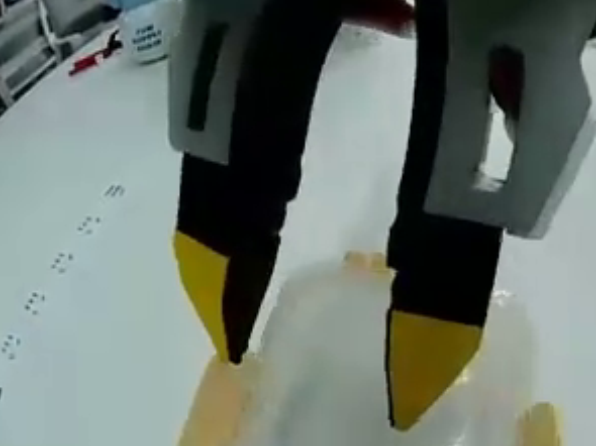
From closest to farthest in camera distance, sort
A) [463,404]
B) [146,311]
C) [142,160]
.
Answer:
[463,404] → [146,311] → [142,160]

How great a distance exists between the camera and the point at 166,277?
0.979ft

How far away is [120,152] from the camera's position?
441 millimetres

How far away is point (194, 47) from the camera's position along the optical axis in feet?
0.322

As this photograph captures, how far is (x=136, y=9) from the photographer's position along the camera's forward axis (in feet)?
1.844

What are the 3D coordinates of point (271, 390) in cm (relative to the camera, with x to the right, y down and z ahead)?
(-1.7, 9.1, 22.5)

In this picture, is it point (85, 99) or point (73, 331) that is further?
point (85, 99)

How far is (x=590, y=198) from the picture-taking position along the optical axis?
0.283 metres

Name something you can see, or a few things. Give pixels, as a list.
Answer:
- clear box [366,444]

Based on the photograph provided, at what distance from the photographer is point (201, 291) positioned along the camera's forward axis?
124 millimetres

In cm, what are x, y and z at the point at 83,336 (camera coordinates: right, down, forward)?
(-16.1, 7.0, 28.0)

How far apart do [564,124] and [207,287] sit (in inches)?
3.92

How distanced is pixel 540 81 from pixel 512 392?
189 mm

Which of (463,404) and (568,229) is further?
(568,229)

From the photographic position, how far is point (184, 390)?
23.5 centimetres

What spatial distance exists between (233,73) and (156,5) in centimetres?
59.5

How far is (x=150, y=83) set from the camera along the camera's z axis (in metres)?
0.556
